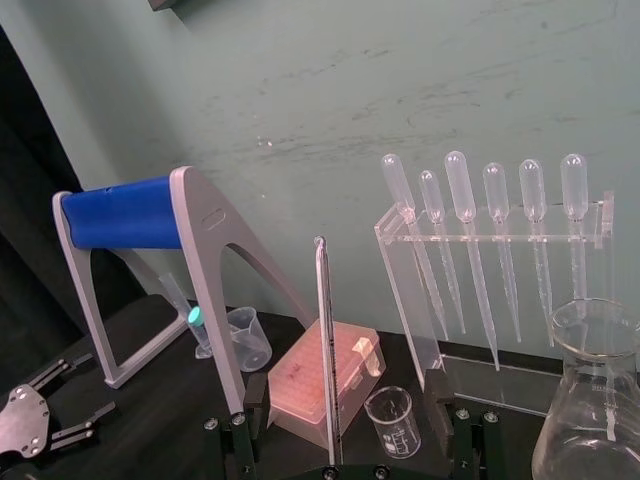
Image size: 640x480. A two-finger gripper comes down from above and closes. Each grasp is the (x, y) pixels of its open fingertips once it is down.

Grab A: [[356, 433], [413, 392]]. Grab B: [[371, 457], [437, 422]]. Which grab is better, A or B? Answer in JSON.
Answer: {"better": "B", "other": "blocked"}

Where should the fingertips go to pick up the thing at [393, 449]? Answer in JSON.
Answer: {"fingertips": [[368, 437], [425, 414]]}

